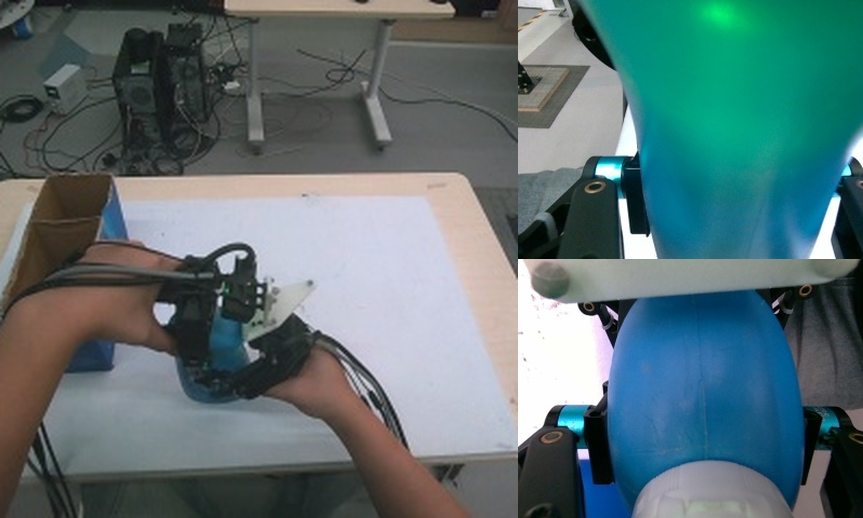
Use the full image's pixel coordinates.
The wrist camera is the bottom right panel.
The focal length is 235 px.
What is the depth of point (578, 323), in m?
0.264
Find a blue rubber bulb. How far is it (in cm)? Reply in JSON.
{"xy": [704, 393], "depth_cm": 6.9}
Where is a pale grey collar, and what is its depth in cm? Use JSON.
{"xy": [712, 496], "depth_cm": 5.5}
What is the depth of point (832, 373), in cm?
35.5
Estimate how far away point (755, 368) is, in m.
0.072
